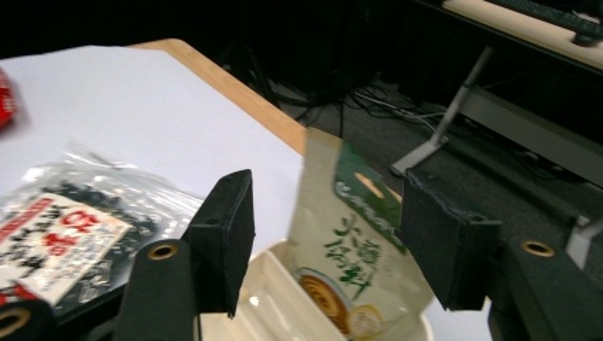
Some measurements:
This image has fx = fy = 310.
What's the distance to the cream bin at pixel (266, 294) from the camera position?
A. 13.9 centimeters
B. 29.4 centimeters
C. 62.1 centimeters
B
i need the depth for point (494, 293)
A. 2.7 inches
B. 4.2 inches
A
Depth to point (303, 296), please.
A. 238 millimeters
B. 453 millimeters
A
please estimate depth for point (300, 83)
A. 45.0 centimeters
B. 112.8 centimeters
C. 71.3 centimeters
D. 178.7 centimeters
D
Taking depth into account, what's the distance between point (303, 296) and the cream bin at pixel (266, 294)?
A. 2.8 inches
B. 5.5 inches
A
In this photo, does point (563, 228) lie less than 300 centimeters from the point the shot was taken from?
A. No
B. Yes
B
